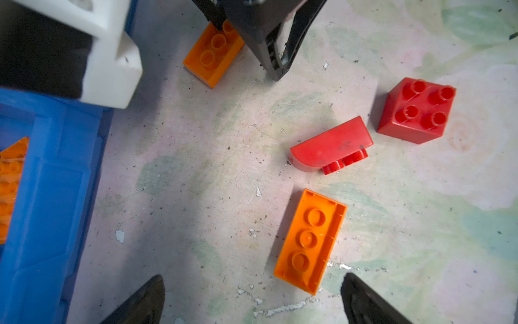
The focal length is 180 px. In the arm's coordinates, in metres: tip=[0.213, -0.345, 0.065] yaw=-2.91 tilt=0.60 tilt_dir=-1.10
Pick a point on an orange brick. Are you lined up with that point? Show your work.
Orange brick: pixel (303, 260)
Where the gripper would land if lowered straight down: (263, 247)
Gap right in the image: about 0.030 m
Gap up in the image: about -0.005 m
Image right, in the arm's axes = (cos(yaw), sin(yaw)) = (cos(-2.91), sin(-2.91)) = (-0.973, -0.230)
Image up, in the arm's axes = (-sin(yaw), cos(yaw)) = (0.230, -0.973)
Move = gap right * image right + gap up * image up = 0.030 * (-0.973, -0.230) + (-0.005) * (0.230, -0.973) = (-0.030, -0.002) m
New position = tip + move = (0.213, -0.345) + (-0.030, -0.002) = (0.183, -0.347) m
Distance to move = sqrt((-0.030)^2 + (-0.002)^2) = 0.030 m
Lined up (within 0.02 m)? 0.030 >= 0.02, so no
